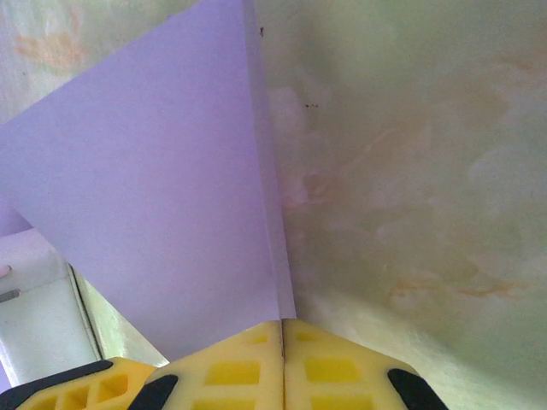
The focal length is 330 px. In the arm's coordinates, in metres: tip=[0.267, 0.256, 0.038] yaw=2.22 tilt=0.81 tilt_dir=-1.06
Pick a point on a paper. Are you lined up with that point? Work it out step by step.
Paper: at (139, 166)
Going straight down, the gripper lands at: (337, 297)
Gap right in the image ≈ -0.086 m
Gap up in the image ≈ 0.035 m
Image right, in the arm's axes = (cos(yaw), sin(yaw)) = (cos(2.22), sin(2.22)) = (-0.605, 0.797)
Image up, in the arm's axes = (-sin(yaw), cos(yaw)) = (-0.797, -0.605)
Move = gap right × image right + gap up × image up = -0.086 × (-0.605, 0.797) + 0.035 × (-0.797, -0.605) = (0.024, -0.090) m
Goal = tip + move = (0.267, 0.256) + (0.024, -0.090) = (0.291, 0.166) m
Distance to move = √(0.024² + (-0.090)²) = 0.093 m
Lined up (within 0.02 m)? 0.093 ≥ 0.02, so no
